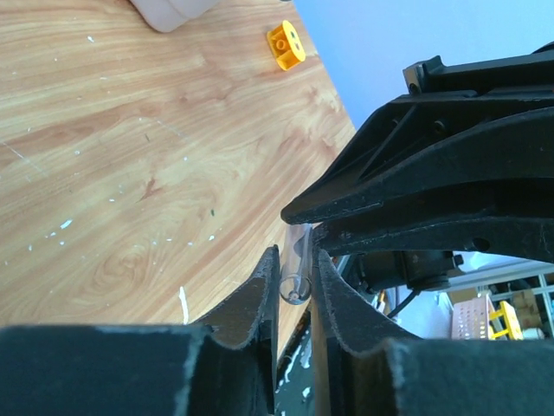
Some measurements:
depth order the surface at (x=495, y=385) vs the surface at (x=328, y=61) - farther ... The surface at (x=328, y=61).
the surface at (x=328, y=61) to the surface at (x=531, y=298) dist ... 4842 millimeters.
3D dist the surface at (x=545, y=98) to the surface at (x=495, y=385) ... 113 millimeters.
distance to the surface at (x=54, y=188) minus distance to the surface at (x=545, y=98) ... 145 millimeters.
depth of the surface at (x=534, y=250) ... 131 millimeters.
